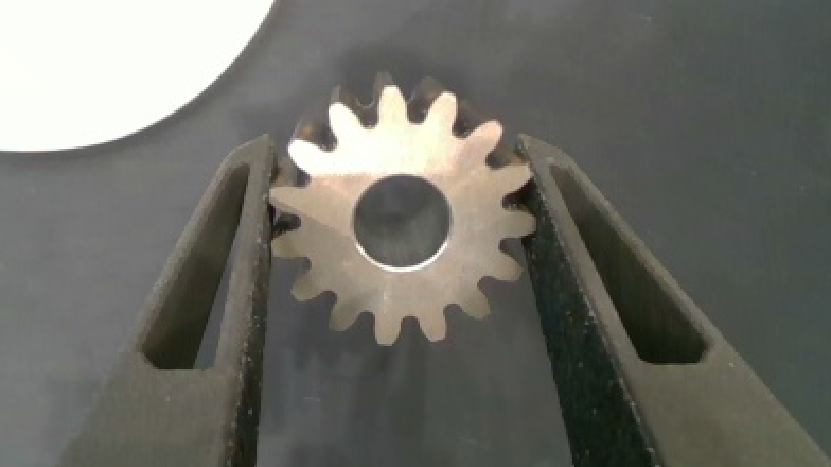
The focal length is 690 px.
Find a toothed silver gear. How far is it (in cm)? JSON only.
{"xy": [435, 147], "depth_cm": 10.3}
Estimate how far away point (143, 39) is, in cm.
17.7
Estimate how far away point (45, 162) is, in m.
0.189
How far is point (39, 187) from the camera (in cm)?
19.0
